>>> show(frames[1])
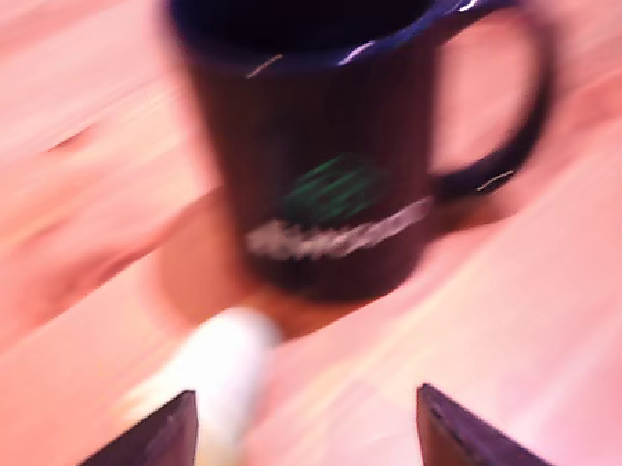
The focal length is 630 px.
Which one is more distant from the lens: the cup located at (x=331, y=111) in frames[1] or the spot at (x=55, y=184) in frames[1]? The spot at (x=55, y=184) in frames[1]
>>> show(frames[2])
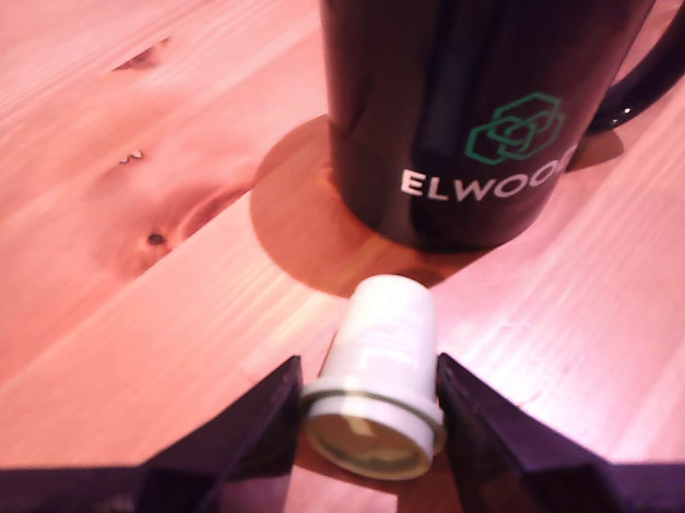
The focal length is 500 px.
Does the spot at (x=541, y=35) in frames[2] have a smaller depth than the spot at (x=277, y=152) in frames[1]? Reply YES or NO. YES
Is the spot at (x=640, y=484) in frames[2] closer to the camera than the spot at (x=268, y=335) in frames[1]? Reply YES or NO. YES
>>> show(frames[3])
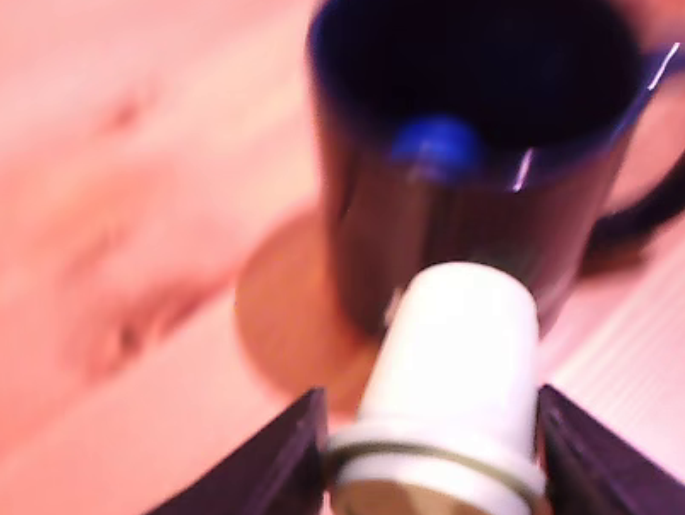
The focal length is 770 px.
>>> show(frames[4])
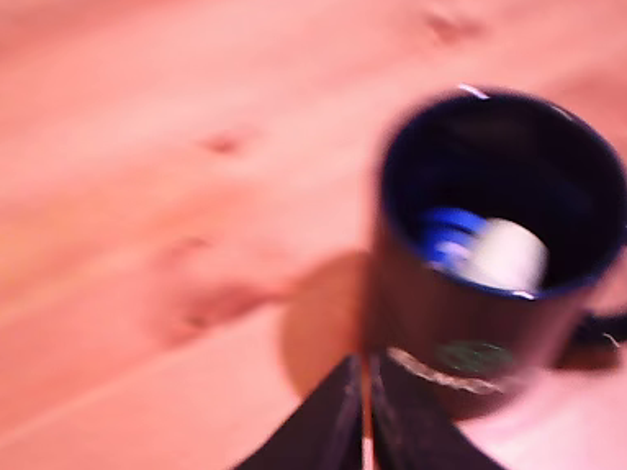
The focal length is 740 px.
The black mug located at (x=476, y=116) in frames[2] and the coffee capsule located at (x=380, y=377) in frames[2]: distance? 6.4 cm
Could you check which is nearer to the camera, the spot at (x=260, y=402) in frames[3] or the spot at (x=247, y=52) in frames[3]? The spot at (x=260, y=402) in frames[3]
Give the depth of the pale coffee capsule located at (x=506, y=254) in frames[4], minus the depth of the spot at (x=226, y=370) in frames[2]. 11.1 cm
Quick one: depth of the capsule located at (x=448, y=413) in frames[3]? 9.9 cm
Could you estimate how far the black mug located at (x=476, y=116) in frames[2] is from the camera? 11.6 cm
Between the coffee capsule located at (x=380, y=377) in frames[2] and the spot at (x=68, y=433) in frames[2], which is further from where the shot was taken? The spot at (x=68, y=433) in frames[2]
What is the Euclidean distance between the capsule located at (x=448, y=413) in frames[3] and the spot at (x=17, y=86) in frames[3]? 26.9 cm
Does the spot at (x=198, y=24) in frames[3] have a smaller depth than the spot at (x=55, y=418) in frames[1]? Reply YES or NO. NO
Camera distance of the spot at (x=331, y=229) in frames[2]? 17.2 cm
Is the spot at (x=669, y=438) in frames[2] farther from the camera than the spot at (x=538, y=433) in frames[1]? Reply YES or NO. NO
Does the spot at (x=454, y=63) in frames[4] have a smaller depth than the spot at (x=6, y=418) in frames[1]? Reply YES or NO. NO
